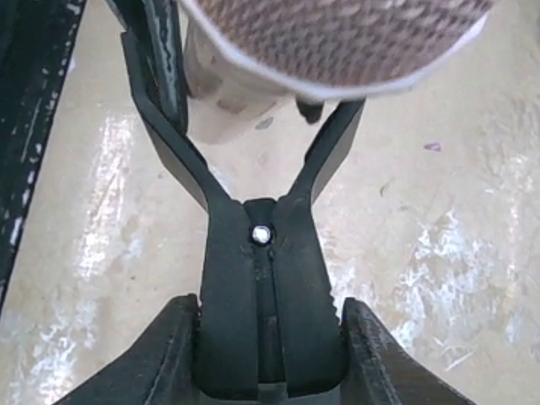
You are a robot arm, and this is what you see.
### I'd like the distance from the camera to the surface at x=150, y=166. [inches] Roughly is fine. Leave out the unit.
17

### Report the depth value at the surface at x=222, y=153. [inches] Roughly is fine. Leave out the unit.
17

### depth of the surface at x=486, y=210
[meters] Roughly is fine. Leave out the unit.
0.42

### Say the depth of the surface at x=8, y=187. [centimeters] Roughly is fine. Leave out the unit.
42

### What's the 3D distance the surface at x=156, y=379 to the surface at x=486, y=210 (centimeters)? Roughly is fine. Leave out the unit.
37

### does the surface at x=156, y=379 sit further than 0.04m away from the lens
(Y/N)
Y

